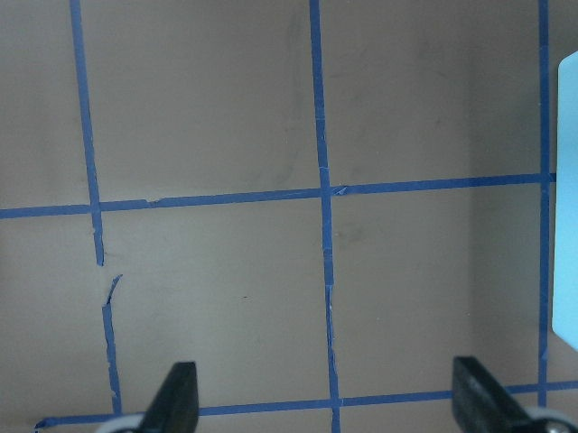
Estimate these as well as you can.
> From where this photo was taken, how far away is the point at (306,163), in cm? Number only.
44.3
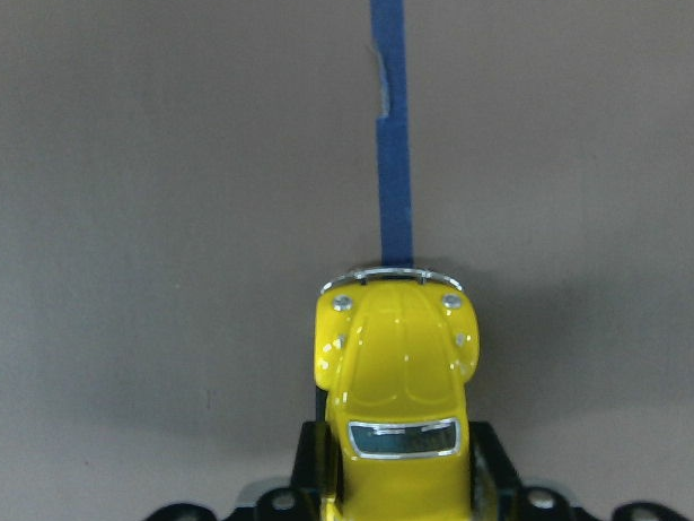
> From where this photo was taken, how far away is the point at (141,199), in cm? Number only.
15.9
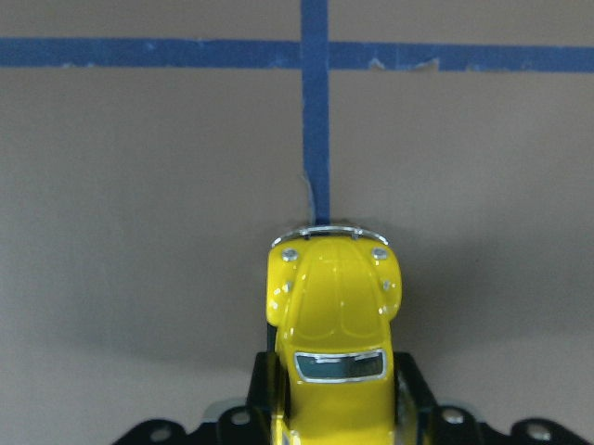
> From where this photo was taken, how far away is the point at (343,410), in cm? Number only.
13.2
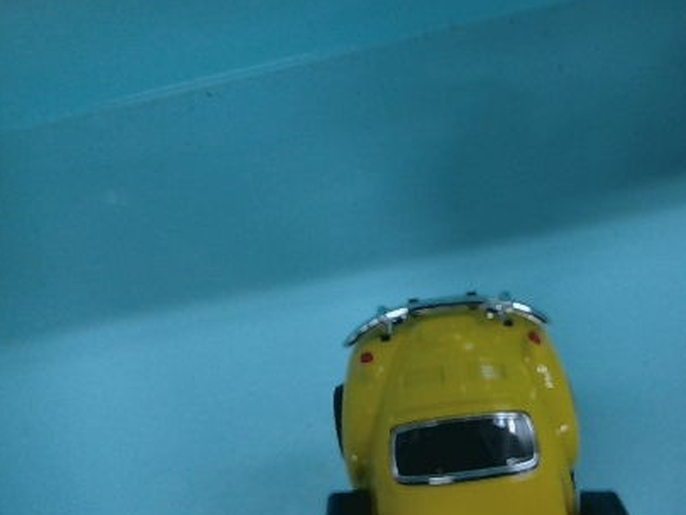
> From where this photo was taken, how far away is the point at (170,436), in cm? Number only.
22.9
